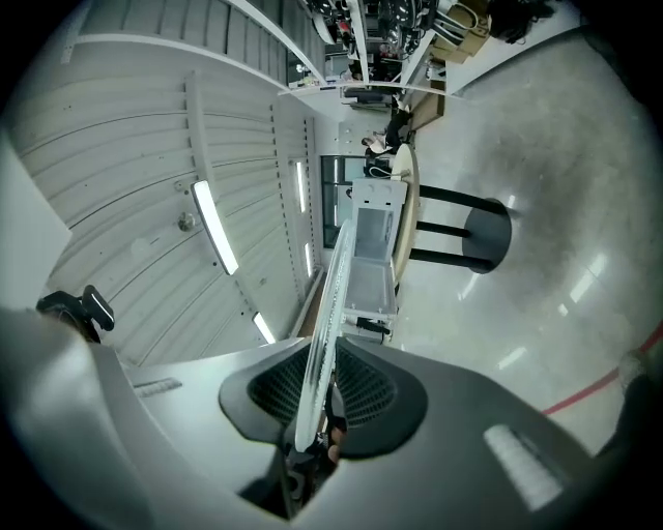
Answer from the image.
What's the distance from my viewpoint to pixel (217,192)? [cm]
Approx. 184.2 cm

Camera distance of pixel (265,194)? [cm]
Approx. 293.7 cm

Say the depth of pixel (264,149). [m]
Approx. 2.558 m

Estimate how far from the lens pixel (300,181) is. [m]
Approx. 3.506 m

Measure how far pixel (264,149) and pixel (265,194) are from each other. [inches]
Approx. 35.4 in

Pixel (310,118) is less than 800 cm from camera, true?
Yes

